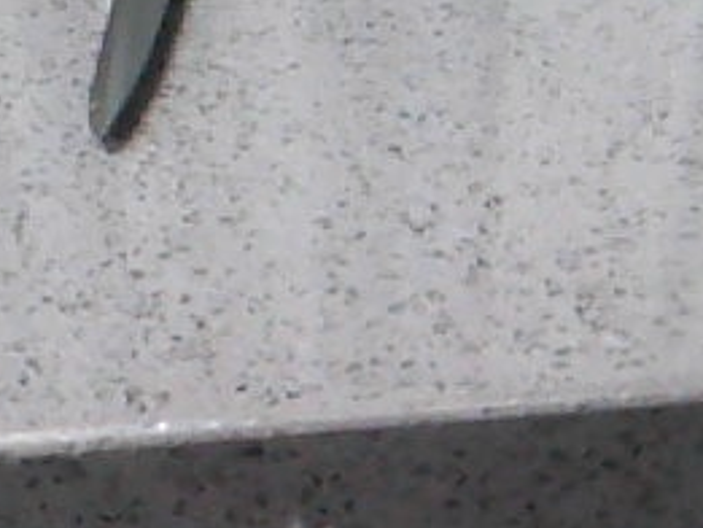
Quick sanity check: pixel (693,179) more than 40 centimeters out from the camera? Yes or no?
No.
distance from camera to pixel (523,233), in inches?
9.3 inches.
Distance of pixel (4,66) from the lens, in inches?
11.4 inches.
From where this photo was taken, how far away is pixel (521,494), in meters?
0.207 meters.
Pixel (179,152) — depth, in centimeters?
25.9 centimeters.
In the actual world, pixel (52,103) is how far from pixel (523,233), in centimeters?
10.5 centimeters.
